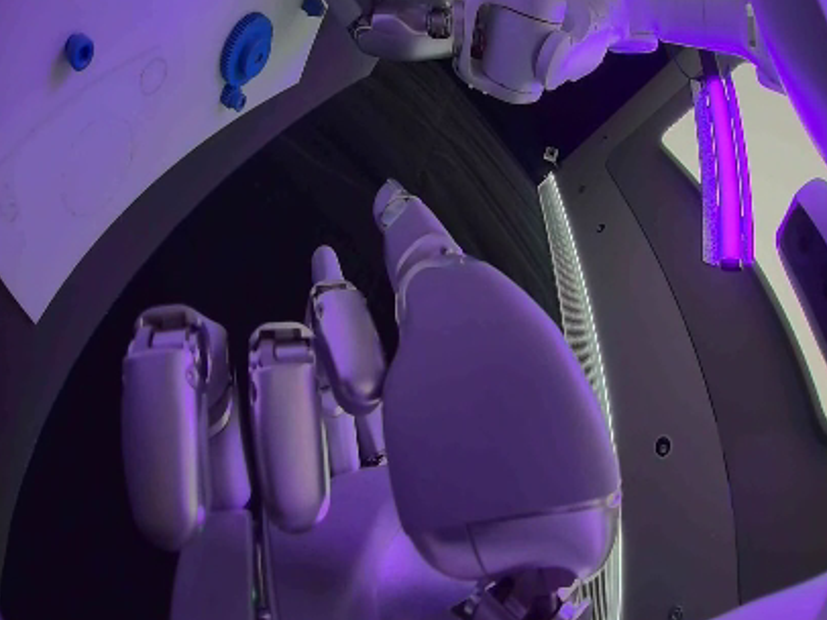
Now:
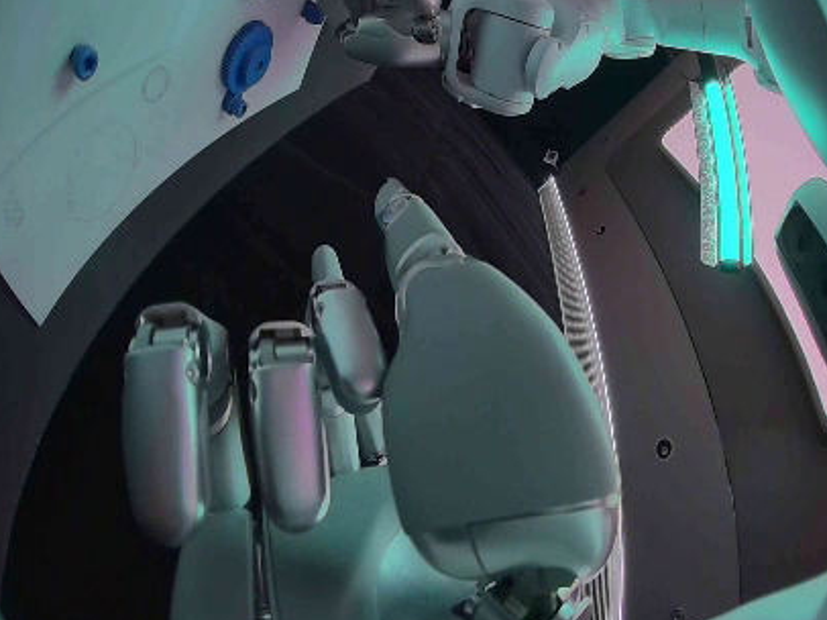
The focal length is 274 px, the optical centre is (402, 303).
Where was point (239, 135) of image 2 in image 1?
[238, 129]
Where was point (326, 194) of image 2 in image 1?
[326, 191]
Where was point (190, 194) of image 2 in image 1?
[187, 190]
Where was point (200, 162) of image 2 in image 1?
[198, 157]
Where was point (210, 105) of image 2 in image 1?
[209, 97]
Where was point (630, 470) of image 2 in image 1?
[629, 469]
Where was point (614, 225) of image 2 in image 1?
[613, 223]
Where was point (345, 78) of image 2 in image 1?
[345, 73]
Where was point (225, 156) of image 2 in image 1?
[223, 151]
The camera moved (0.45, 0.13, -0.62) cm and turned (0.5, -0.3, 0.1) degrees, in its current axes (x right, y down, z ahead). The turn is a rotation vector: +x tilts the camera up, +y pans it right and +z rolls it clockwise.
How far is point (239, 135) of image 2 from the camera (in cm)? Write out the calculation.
Same point in image 1: (238, 129)
Lens distortion: too large to triangulate
Depth ~ 30.5 cm
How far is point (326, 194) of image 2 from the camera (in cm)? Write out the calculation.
Same point in image 1: (326, 191)
Lens distortion: too large to triangulate
Depth ~ 64.3 cm
